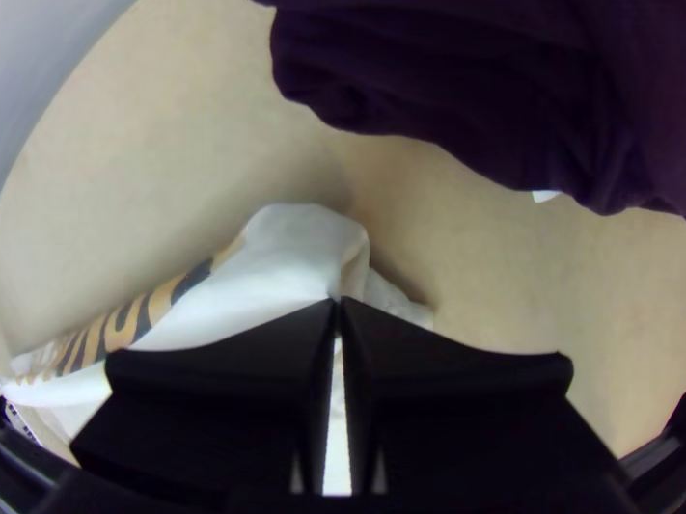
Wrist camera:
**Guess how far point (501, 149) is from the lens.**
11.9 centimeters

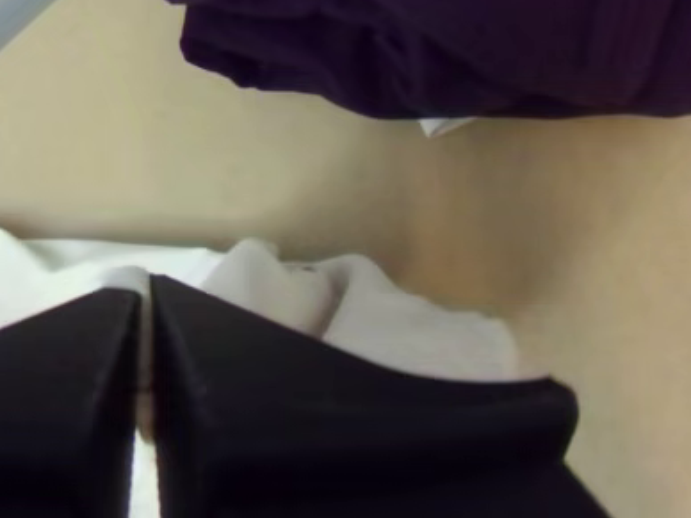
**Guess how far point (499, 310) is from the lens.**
34.9 centimeters

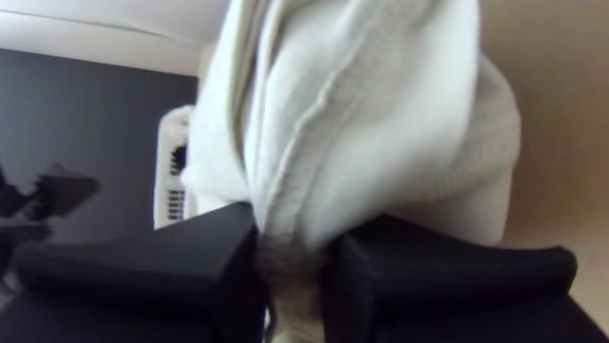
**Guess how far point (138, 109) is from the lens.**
154.1 centimeters

